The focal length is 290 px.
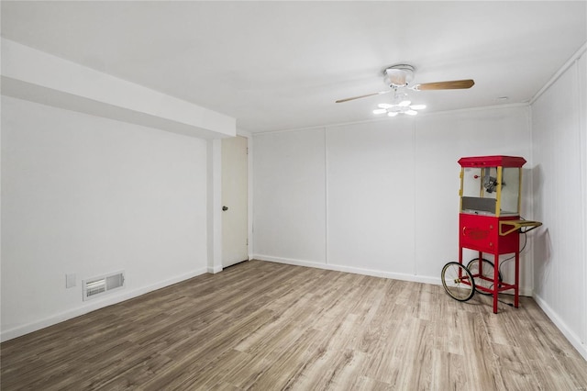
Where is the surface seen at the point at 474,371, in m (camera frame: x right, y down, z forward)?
(1.35, 1.31, 2.16)

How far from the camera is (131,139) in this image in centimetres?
362

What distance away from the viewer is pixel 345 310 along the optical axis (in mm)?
3283

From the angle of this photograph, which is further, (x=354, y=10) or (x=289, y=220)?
(x=289, y=220)

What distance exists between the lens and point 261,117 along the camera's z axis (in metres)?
4.40

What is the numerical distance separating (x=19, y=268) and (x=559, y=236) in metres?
5.14

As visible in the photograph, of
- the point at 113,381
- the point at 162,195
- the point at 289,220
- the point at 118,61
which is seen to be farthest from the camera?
the point at 289,220

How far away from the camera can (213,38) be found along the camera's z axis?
6.84 feet

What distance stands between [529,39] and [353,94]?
1.61m

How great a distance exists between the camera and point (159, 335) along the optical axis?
8.95 ft

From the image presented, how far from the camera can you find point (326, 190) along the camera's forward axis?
4.96 metres

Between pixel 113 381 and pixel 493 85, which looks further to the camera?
pixel 493 85

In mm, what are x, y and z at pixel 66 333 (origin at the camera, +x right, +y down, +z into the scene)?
(-2151, 1308, 2744)

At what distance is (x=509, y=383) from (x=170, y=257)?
12.9ft

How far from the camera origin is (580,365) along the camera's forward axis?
7.26 feet

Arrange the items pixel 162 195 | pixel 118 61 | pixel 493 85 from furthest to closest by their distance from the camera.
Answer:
pixel 162 195, pixel 493 85, pixel 118 61

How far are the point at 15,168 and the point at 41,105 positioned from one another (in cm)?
66

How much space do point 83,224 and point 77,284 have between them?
0.65 m

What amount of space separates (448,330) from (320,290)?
1.61 meters

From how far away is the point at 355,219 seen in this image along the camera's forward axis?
4.73 meters

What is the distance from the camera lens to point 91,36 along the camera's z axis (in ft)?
6.77

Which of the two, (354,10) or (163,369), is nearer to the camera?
(354,10)

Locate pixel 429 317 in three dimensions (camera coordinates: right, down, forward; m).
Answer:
(1.45, 1.30, 3.09)
